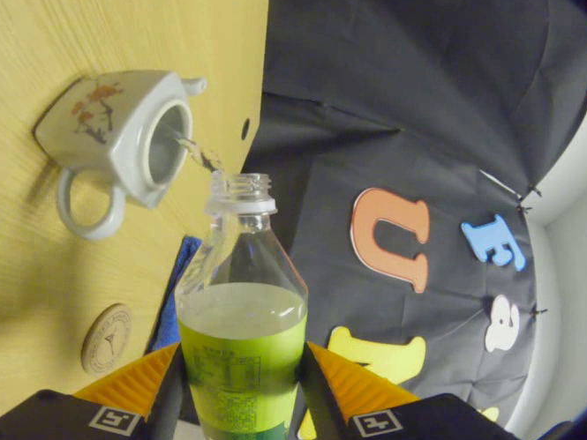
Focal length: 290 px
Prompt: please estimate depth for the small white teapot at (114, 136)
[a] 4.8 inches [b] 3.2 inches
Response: [b] 3.2 inches

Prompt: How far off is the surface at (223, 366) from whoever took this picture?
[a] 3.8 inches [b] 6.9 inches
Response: [a] 3.8 inches

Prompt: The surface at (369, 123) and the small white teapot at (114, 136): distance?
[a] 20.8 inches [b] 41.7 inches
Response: [b] 41.7 inches

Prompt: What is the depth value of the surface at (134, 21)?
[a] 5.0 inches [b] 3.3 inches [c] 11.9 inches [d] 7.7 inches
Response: [a] 5.0 inches

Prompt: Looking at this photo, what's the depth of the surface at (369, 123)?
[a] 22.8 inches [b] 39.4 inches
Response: [b] 39.4 inches

